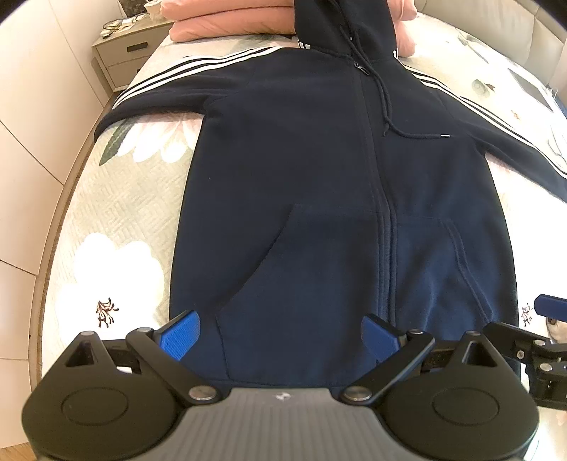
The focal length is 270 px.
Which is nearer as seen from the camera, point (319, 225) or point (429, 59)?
point (319, 225)

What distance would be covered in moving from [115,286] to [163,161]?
0.195m

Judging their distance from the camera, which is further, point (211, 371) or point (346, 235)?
point (346, 235)

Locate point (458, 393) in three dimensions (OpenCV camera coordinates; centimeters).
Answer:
(4.7, 3.8, 5.0)

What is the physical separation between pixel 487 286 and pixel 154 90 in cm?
65.5

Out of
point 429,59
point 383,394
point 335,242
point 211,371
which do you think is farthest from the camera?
point 429,59

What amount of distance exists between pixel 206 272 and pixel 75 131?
136.0 cm

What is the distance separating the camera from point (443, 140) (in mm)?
380

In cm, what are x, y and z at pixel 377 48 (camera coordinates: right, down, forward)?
(20.7, -43.4, 41.0)

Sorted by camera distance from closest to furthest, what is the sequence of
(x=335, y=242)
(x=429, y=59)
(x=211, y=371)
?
1. (x=211, y=371)
2. (x=335, y=242)
3. (x=429, y=59)

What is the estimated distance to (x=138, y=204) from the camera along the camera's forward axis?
332 millimetres

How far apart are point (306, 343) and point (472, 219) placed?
317 mm

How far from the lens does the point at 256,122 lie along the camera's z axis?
36.9cm

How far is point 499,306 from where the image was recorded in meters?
0.287

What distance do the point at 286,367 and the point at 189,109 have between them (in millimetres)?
412

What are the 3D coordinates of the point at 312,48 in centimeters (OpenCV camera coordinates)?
(6.6, -42.9, 43.3)

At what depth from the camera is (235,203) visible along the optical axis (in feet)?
1.050

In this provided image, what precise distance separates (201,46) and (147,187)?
42.5cm

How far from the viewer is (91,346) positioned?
71 millimetres

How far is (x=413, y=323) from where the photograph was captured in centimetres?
28.0

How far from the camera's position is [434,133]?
38.1 centimetres

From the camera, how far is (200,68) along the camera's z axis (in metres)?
0.408

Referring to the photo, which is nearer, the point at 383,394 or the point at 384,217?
the point at 383,394
